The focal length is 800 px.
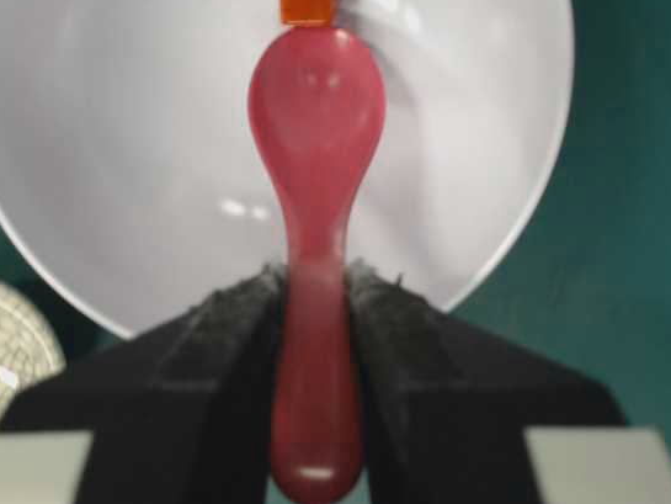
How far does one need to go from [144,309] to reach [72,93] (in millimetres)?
67

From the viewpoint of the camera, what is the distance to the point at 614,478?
7.2 cm

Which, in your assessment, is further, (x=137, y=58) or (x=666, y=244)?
(x=666, y=244)

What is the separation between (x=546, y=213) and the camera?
0.927 ft

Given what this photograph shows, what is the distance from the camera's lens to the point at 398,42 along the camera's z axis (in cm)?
25.5

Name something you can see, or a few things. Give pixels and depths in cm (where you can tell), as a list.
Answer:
- bowl (464, 171): 23.9 cm
- spoon (314, 133)

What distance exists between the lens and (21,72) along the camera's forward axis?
215 millimetres

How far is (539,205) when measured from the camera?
28.2 cm

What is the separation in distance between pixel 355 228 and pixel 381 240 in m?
0.011

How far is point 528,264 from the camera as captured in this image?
287mm

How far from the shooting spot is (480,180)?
0.233 metres

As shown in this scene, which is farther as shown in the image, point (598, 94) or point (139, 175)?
point (598, 94)

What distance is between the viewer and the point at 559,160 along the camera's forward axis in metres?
0.278

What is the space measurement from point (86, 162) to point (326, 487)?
137 mm

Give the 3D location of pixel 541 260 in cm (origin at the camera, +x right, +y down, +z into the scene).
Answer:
(7.3, 0.3, 28.7)

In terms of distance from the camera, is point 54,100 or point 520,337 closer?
point 54,100

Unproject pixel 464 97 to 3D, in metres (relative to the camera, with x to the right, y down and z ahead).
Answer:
(0.039, -0.047, 0.244)
